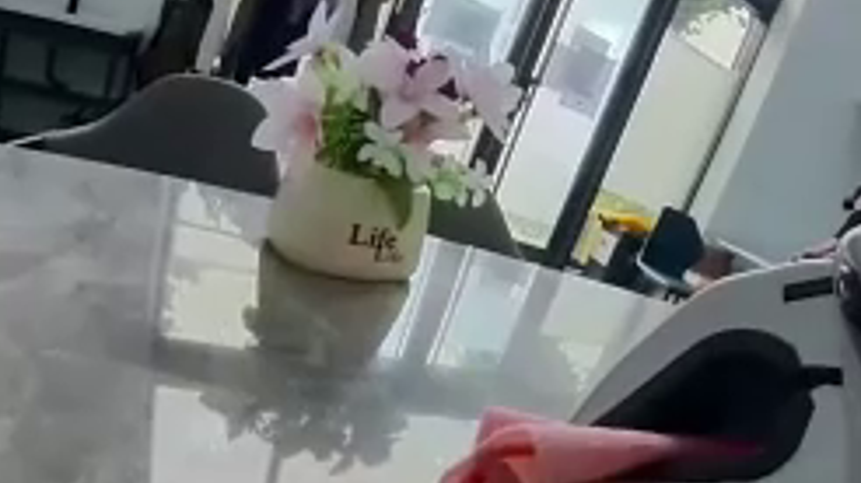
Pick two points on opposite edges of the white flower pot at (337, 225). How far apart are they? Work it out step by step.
Real span ≈ 11.5 cm
Opposite edges: (275, 208), (421, 243)
Span in the image = √((421 − 275)² + (243 − 208)²) = 150 px
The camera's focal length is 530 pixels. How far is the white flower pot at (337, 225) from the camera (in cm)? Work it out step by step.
Distance from the camera = focal length × real span ÷ span in the image = 530 × 11.5 ÷ 150 = 40.6 cm
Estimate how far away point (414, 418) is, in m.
0.262
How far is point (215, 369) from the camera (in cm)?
23.0
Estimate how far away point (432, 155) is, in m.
0.369
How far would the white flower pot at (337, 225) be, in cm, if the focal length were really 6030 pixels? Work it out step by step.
Distance from the camera = focal length × real span ÷ span in the image = 6030 × 11.5 ÷ 150 = 462.3 cm
